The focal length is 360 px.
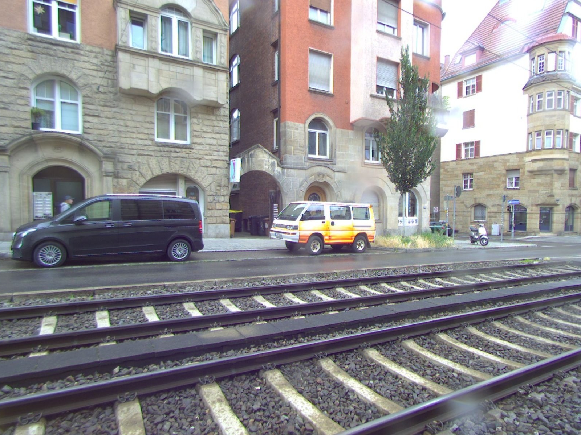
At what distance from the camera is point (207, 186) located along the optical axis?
625 inches

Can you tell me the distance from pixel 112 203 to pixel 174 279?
2.69 metres

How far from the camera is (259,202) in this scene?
20.4 m

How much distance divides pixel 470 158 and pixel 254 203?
90.9 feet

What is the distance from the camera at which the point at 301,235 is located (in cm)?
1298

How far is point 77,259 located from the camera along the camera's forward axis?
9894 millimetres

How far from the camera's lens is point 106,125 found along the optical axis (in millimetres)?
13820

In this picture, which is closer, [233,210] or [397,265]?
[397,265]

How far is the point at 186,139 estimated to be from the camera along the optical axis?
51.4 feet

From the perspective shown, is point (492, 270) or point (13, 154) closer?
point (492, 270)

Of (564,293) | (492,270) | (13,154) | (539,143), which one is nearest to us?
(564,293)

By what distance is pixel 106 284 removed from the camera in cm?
965

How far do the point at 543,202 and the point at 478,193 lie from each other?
19.5 ft

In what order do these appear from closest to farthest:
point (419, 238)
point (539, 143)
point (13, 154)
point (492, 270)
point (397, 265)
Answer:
1. point (397, 265)
2. point (492, 270)
3. point (13, 154)
4. point (419, 238)
5. point (539, 143)

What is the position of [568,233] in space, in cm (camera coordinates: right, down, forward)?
(2547, 139, 3243)

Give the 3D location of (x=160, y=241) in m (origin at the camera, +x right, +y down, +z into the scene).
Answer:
(-3.74, 0.68, 10.35)

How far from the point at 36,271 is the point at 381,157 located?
1420cm

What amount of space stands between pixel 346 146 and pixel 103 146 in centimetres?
1204

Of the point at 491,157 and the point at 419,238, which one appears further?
the point at 491,157

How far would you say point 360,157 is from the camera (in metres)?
20.3

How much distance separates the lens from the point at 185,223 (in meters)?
10.8

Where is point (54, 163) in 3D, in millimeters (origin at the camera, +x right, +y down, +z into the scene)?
(-8819, -1937, 13446)

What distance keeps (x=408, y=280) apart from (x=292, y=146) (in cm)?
1094
